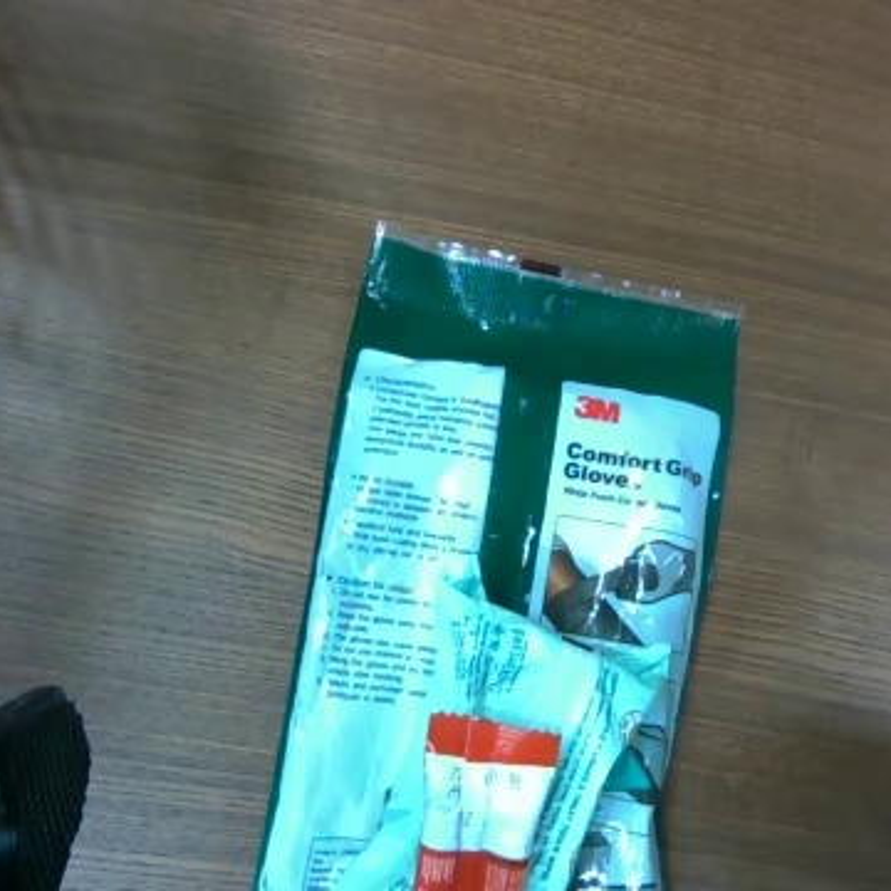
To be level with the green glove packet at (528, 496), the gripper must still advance 16.3 centimetres.
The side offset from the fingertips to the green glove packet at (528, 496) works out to 0.7 centimetres to the right.
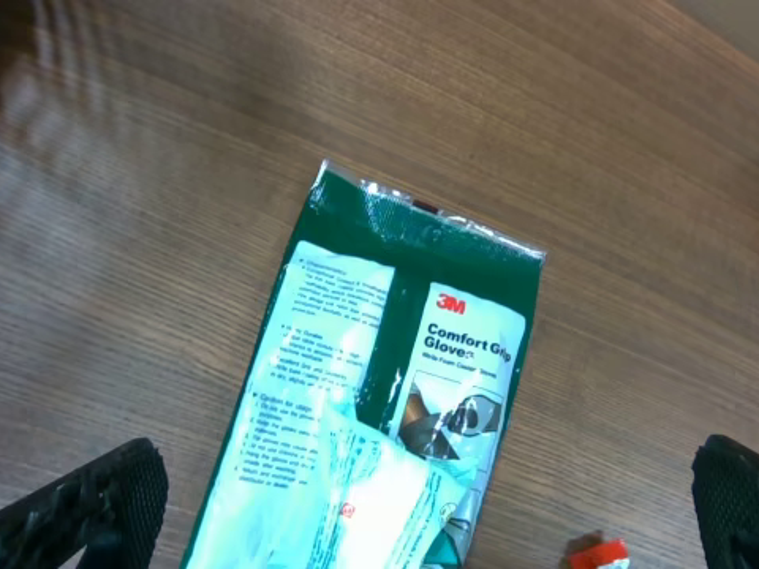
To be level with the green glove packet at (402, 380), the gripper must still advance 13.6 centimetres.
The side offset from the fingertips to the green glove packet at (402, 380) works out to 1.7 centimetres to the left.
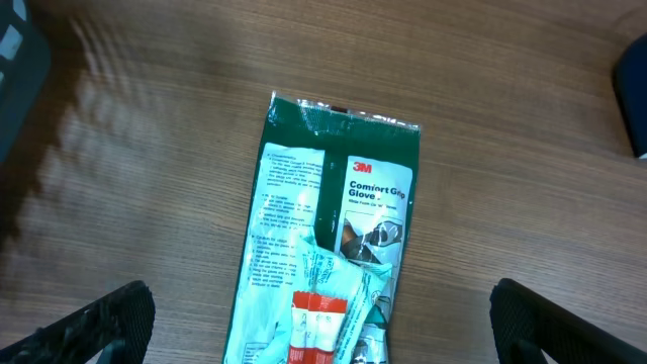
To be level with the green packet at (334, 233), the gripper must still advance 14.9 centimetres.
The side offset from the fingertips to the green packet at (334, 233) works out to 0.5 centimetres to the right.
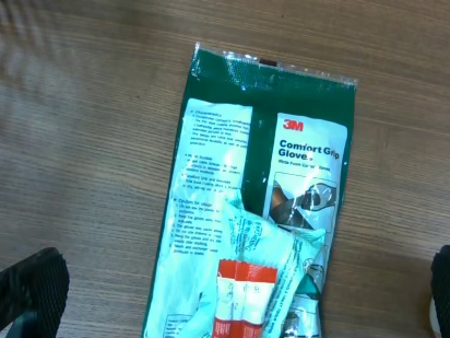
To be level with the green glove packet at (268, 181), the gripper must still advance 15.6 centimetres.
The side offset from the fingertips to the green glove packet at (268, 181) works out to 1.1 centimetres to the right.
